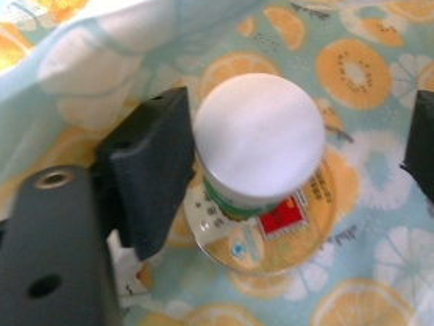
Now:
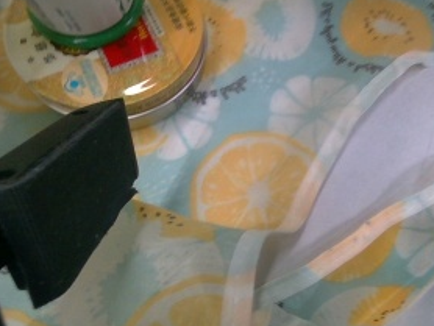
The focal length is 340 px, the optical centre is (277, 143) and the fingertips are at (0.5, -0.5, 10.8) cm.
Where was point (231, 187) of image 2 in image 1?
out of view
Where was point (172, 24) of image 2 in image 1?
[313, 194]
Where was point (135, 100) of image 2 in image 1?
[282, 262]
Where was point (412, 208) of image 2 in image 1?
out of view
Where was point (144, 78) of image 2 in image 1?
[292, 246]
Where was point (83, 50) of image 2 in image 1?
[243, 216]
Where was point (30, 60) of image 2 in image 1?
[203, 222]
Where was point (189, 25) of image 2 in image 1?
[326, 196]
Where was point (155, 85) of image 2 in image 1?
[301, 253]
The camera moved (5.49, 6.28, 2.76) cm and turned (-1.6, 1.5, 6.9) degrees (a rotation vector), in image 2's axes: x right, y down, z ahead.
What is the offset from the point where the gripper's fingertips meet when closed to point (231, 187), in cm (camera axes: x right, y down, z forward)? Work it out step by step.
Match in image 1: out of view, so can't triangulate
Depth ≈ 13.5 cm
Right of the camera = (x − centre x) × depth ÷ focal length = (231 − 277) × 13.5 ÷ 340 = -1.8 cm
Down from the camera = (y − centre y) × depth ÷ focal length = (187 − 143) × 13.5 ÷ 340 = 1.7 cm
From the fingertips = (right, down, depth) − fingertips = (-1.8, 1.7, 13.5) − (0.5, -0.5, 10.8) = (-2.3, 2.2, 2.7) cm
Between the fingers? no
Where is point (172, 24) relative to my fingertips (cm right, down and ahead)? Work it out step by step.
Match in image 1: (313, 194)
Lens distortion: small
Without the rotation = (313, 194) rotated by (1.6, -1.5, -6.9) degrees = (309, 180)
Shift in y = 180 − 24 = 156 px
Pixels from centre = 180 − 143 = 37 px
Depth = (focal length × move down − pixels from centre × move ahead) ÷ shift = (340 × 6.28 − 37 × 2.76) ÷ 156 = (2135.2 − 102.12) ÷ 156 = 2033.08 ÷ 156 = 13.0 cm
Right of the camera = (x − centre x) × depth ÷ focal length = (172 − 277) × 13.0 ÷ 340 = -4.0 cm
Down from the camera = (y − centre y) × depth ÷ focal length = (24 − 143) × 13.0 ÷ 340 = -4.5 cm
From the fingertips = (right, down, depth) − fingertips = (-4.0, -4.5, 13.0) − (0.5, -0.5, 10.8) = (-4.5, -4.0, 2.2) cm
Between the fingers? no
